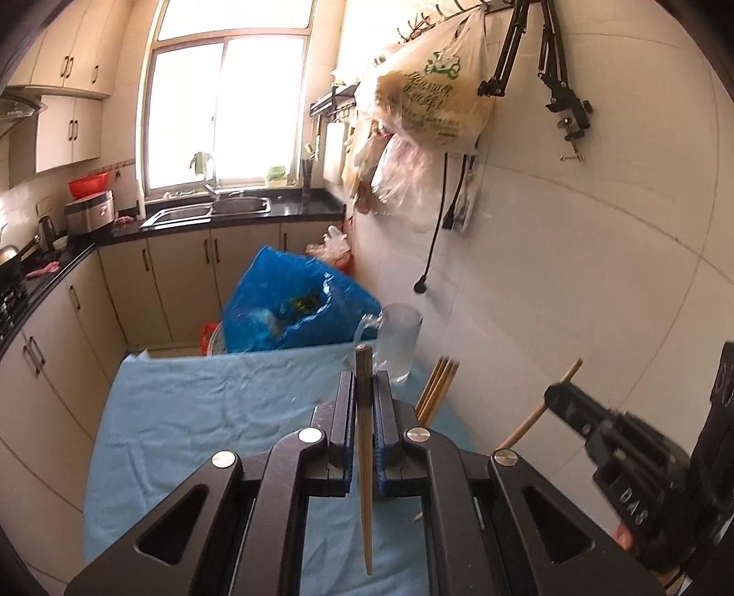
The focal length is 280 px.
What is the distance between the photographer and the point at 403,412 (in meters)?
0.095

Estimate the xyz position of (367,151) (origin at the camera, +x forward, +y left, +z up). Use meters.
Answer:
(0.823, -0.009, 0.511)

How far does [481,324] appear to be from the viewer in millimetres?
572

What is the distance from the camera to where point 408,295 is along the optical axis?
0.873m

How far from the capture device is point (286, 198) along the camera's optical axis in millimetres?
1674

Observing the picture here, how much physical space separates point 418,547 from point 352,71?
118.9 cm

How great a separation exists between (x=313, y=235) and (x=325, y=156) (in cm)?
56.0

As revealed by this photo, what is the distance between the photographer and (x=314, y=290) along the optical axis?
2.914 ft

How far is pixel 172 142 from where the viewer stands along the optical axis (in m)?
1.348

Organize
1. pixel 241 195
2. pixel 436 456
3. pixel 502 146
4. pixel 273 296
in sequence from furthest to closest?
pixel 241 195, pixel 273 296, pixel 502 146, pixel 436 456

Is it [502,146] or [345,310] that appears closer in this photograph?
[502,146]

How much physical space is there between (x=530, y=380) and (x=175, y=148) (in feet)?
7.309

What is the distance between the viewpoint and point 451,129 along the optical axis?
425 millimetres

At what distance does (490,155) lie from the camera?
0.470 m

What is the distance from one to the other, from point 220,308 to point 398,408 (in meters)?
1.596

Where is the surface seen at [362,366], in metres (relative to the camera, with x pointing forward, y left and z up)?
(0.120, 0.001, -0.026)

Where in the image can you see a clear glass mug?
(398, 339)

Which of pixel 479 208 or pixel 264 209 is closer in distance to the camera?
pixel 479 208
